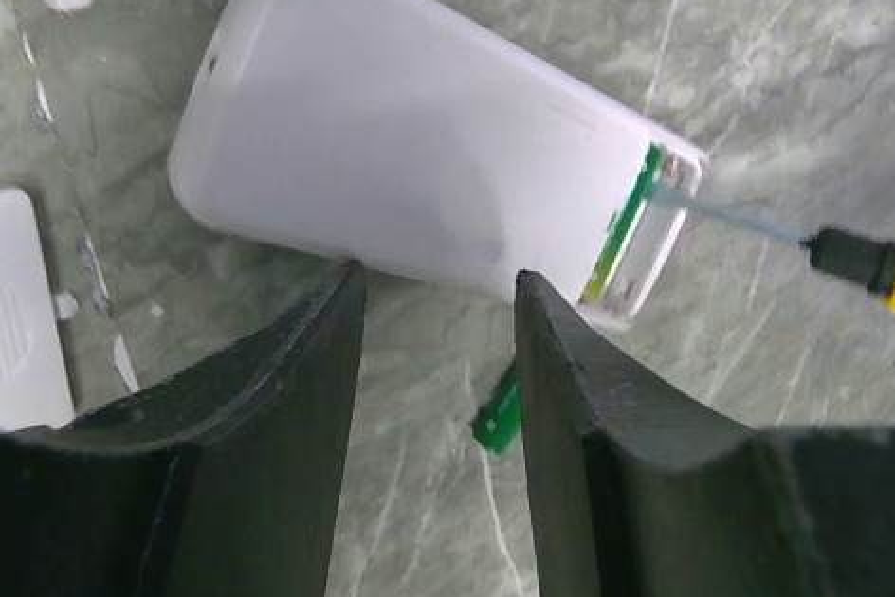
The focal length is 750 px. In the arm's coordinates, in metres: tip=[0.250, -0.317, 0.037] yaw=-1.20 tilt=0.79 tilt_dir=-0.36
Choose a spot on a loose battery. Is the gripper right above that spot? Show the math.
Loose battery: at (497, 410)
Spot straight below the gripper: (412, 266)
Offset right in the picture ≈ 0.032 m
Offset up in the picture ≈ -0.054 m
Picture right, in the arm's axes = (cos(yaw), sin(yaw)) = (cos(-1.20), sin(-1.20)) = (0.362, -0.932)
Picture up, in the arm's axes = (-sin(yaw), cos(yaw)) = (0.932, 0.362)
Move = offset right × picture right + offset up × picture up = 0.032 × (0.362, -0.932) + (-0.054) × (0.932, 0.362) = (-0.039, -0.049) m
Target = tip + move = (0.250, -0.317) + (-0.039, -0.049) = (0.211, -0.366) m
Length of the move = √((-0.039)² + (-0.049)²) = 0.063 m
Lined up (within 0.02 m)? 0.063 ≥ 0.02, so no
